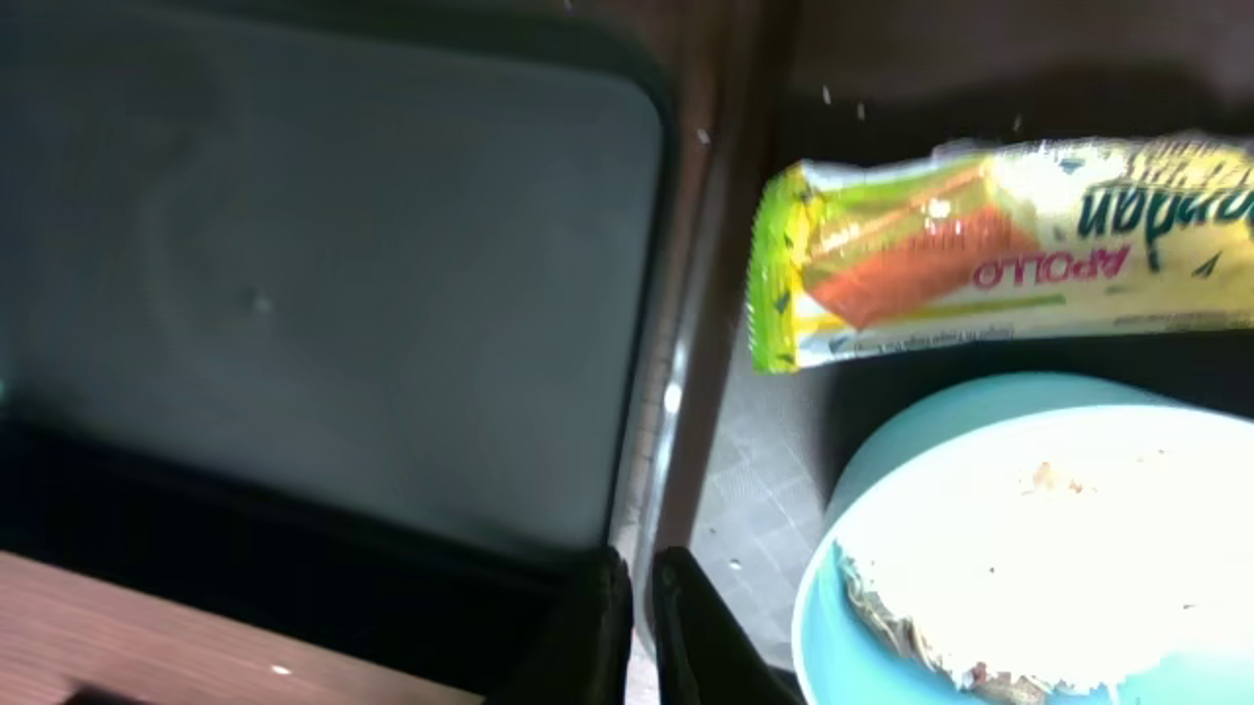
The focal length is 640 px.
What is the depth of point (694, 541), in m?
0.20
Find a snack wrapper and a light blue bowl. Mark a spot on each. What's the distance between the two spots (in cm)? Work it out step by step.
Snack wrapper: at (1051, 237), depth ≈ 14.4 cm
Light blue bowl: at (851, 672), depth ≈ 17.4 cm
Gap across the image ≈ 12.0 cm
Depth gap = 17.4 − 14.4 = 3.0 cm
Total distance = √(gap across the image² + depth gap²) = √(12.0² + 3.0²) = 12.4 cm
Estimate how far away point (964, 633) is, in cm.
17.7
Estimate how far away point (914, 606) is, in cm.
17.9
